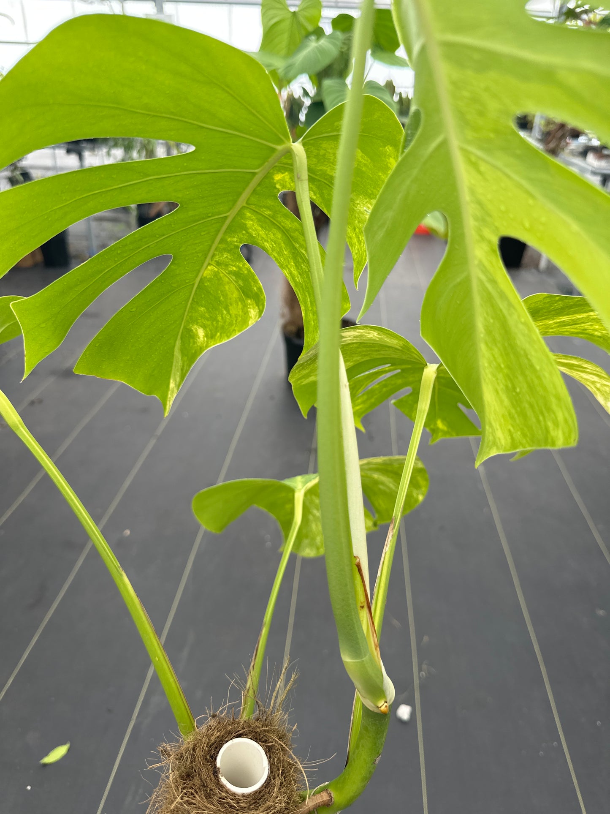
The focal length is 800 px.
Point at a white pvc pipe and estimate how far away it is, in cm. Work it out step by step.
Pixel: (242, 765)
Edge pixels: (236, 737), (249, 793)
Apparent size = sqrt((249 - 236)**2 + (793 - 737)**2) = 57 px
Actual size ~ 3.2 cm
Distance = focal length * actual size / apparent size = 800 * 3.2 / 57 = 44.9 cm
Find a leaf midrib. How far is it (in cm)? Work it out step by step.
Pixel: (215, 245)
Edge pixels: (168, 394), (283, 145)
Apparent size = sqrt((283 - 168)**2 + (394 - 145)**2) = 274 px
Actual size ~ 17.1 cm
Distance = focal length * actual size / apparent size = 800 * 17.1 / 274 = 49.9 cm
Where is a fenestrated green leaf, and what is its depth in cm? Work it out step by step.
Pixel: (284, 500)
Edge pixels: (194, 513), (427, 487)
Apparent size = sqrt((427 - 194)**2 + (513 - 487)**2) = 234 px
Actual size ~ 19.3 cm
Distance = focal length * actual size / apparent size = 800 * 19.3 / 234 = 66.0 cm
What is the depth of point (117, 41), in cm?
35.0
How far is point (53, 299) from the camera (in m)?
0.45
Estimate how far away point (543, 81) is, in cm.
31.8
